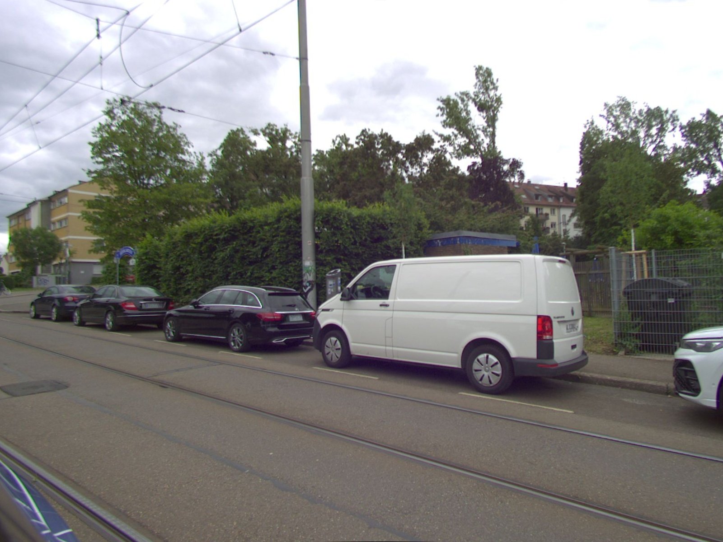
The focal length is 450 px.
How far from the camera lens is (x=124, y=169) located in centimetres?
2771

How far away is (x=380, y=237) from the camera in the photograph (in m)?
15.9

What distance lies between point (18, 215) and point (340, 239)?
76886 mm

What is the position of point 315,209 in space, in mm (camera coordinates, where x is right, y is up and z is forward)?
(-1439, 1883, 14302)

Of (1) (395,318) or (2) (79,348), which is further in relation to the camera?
(2) (79,348)

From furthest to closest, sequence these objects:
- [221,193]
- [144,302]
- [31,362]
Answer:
[221,193], [144,302], [31,362]

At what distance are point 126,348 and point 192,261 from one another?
31.8 feet

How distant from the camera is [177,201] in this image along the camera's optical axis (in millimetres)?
26921

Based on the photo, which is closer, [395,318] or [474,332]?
[474,332]

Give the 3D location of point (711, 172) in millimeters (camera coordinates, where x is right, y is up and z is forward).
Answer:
(59093, 16119, 73176)

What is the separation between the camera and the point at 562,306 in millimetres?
5889

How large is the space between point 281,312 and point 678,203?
11.4m

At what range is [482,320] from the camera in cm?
619

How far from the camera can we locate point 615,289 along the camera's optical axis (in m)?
8.70

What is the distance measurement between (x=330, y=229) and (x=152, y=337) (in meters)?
5.77

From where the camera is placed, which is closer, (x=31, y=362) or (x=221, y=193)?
(x=31, y=362)

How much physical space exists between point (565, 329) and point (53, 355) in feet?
29.8

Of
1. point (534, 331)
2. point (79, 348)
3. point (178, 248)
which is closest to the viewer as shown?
point (534, 331)

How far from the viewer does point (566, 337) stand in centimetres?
590

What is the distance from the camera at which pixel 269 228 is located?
15.6 metres

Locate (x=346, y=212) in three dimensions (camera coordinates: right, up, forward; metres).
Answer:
(-0.44, 1.82, 14.43)

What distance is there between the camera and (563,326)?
5.89 meters

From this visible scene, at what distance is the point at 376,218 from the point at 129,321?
27.0 ft
